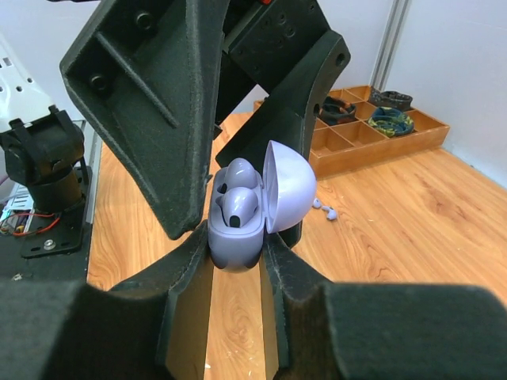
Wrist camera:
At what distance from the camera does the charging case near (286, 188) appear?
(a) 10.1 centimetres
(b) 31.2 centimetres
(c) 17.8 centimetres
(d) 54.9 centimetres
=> a
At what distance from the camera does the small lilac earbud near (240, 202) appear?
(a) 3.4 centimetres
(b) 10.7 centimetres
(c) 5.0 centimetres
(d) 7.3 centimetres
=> b
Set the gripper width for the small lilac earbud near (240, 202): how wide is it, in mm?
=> 12 millimetres
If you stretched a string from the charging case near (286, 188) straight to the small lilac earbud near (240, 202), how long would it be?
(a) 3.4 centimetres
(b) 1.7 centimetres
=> b
